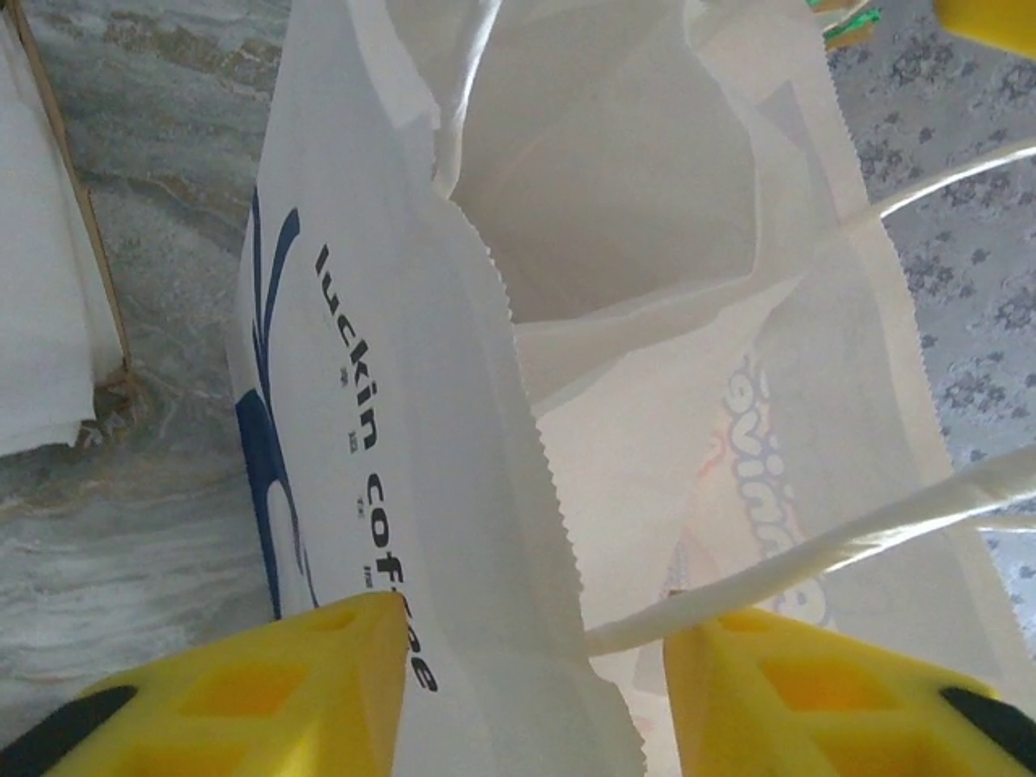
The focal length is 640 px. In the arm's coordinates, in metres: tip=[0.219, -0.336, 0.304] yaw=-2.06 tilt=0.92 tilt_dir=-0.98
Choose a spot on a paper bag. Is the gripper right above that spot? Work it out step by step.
Paper bag: pixel (400, 478)
Where the gripper would land: (534, 628)
Offset right in the image ~ -0.009 m
Offset up in the image ~ 0.027 m
Image right, in the arm's axes = (cos(yaw), sin(yaw)) = (cos(-2.06), sin(-2.06)) = (-0.470, -0.883)
Image up, in the arm's axes = (-sin(yaw), cos(yaw)) = (0.883, -0.470)
Move = offset right * image right + offset up * image up = -0.009 * (-0.470, -0.883) + 0.027 * (0.883, -0.470) = (0.028, -0.005) m
New position = tip + move = (0.219, -0.336) + (0.028, -0.005) = (0.247, -0.341) m
Distance to move = sqrt(0.028**2 + (-0.005)**2) = 0.028 m
Lined up (within 0.02 m)? 0.028 >= 0.02, so no
